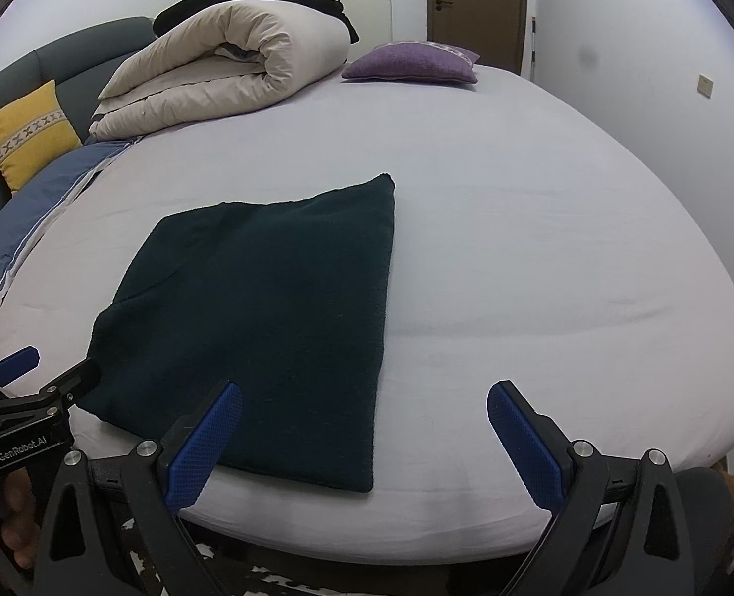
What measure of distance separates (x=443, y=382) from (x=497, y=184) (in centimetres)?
28.9

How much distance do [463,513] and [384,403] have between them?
0.316ft

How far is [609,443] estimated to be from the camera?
16.2 cm

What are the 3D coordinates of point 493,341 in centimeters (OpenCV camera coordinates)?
(10.0, 3.5, 22.7)

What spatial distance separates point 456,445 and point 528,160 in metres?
0.456

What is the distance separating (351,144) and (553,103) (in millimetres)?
781

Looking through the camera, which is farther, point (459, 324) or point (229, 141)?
point (229, 141)

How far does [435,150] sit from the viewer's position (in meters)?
0.433

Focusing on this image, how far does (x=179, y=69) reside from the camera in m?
0.604

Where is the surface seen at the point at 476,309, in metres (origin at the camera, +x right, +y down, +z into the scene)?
(0.092, 0.009, 0.246)

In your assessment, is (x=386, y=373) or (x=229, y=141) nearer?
(x=386, y=373)

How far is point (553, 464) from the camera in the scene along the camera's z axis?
0.065m

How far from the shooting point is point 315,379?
0.200 meters

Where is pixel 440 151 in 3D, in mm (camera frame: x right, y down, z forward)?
(115, -230, 433)

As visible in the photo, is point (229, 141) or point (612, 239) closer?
point (612, 239)

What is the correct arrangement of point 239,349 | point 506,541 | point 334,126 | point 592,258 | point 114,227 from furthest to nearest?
point 334,126
point 114,227
point 592,258
point 239,349
point 506,541

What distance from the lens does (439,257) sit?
0.282m

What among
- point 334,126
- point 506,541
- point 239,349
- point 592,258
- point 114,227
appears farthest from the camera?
point 334,126

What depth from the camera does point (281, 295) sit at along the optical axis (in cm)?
23.4

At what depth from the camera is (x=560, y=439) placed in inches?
2.87

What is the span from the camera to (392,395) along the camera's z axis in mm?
208

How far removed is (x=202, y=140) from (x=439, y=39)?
110.26 inches

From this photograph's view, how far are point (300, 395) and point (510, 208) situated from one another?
1.022 feet
